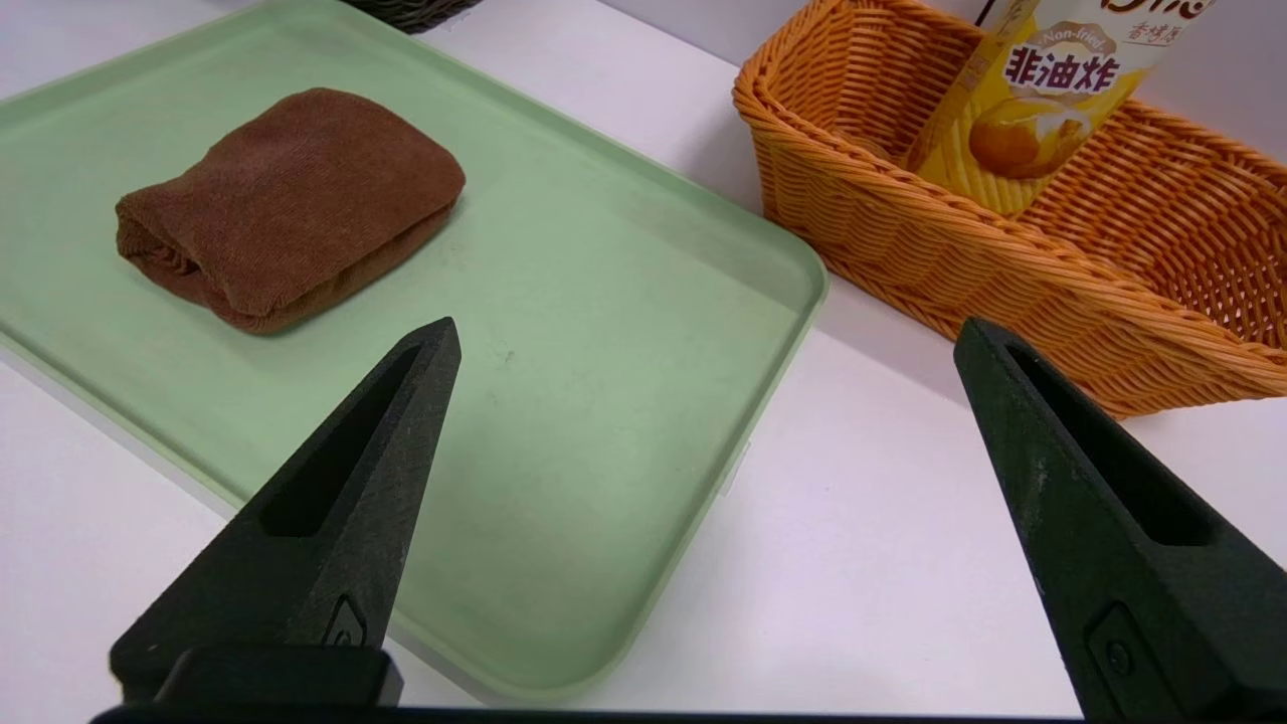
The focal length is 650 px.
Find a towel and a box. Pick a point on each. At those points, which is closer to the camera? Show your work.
Towel: at (292, 202), depth ≈ 25.2 cm
Box: at (1046, 91), depth ≈ 27.9 cm
Depths: 25.2 < 27.9
Answer: towel
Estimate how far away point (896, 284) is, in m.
0.346
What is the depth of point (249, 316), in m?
0.259
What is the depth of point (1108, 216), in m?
0.396
